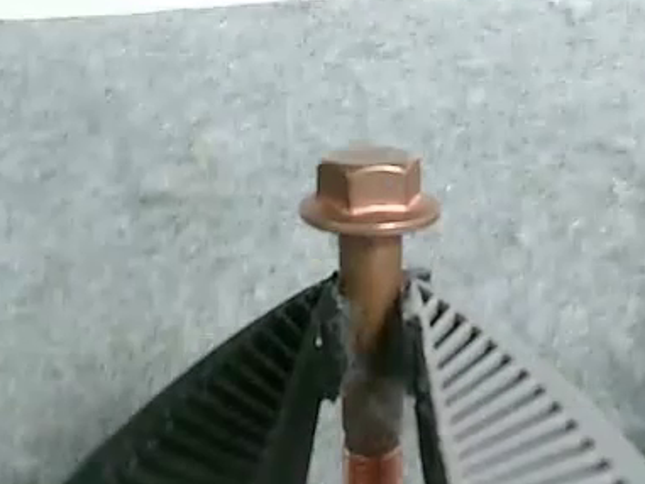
Work out how far the spot at pixel (368,456) is from the camera's viewpoint. Reply in plain English. Approximately 128 mm.
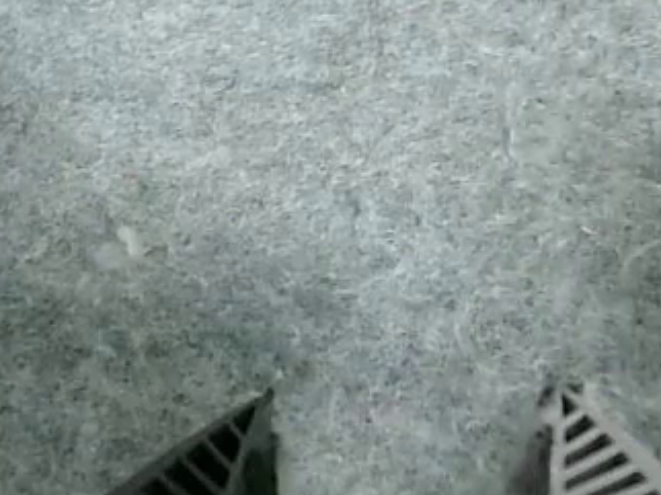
Work out how far the spot at pixel (181,483) is from the camera's viewpoint. Reply in plain English. Approximately 117 mm.
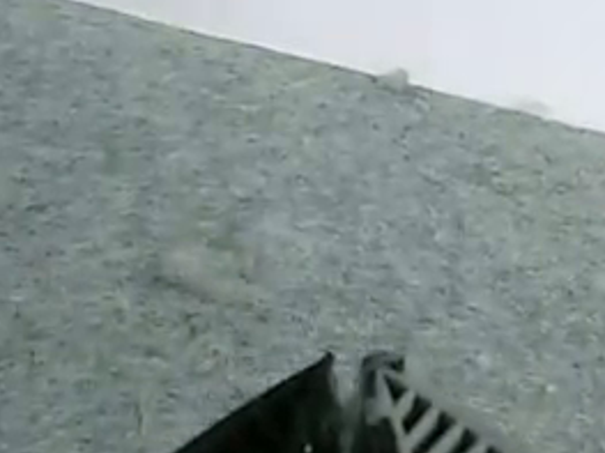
Work out how far the spot at pixel (83,267) is from the camera's viewpoint. Reply in plain English. Approximately 323 mm.
